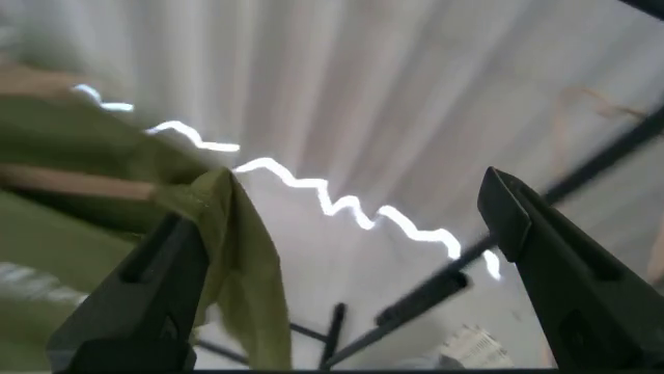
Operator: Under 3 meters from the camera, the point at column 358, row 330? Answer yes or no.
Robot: yes
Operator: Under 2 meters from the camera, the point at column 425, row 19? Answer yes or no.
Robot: yes
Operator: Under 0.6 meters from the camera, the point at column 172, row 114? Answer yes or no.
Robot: no
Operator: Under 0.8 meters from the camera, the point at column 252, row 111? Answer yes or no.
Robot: no
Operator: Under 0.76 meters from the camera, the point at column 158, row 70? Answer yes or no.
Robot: no
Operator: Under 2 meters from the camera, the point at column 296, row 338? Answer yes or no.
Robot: yes
